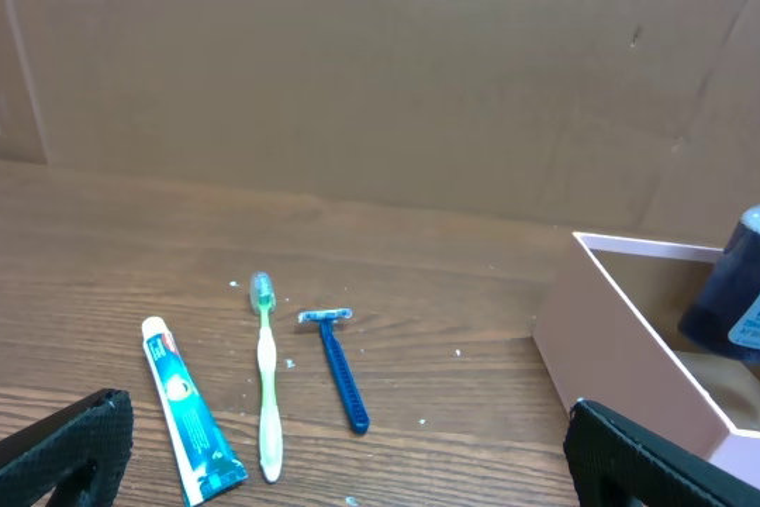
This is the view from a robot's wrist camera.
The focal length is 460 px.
Measured against the claw, the blue razor lies left.
The fingertips would come level with the blue razor after a forward move of 0.241 metres.
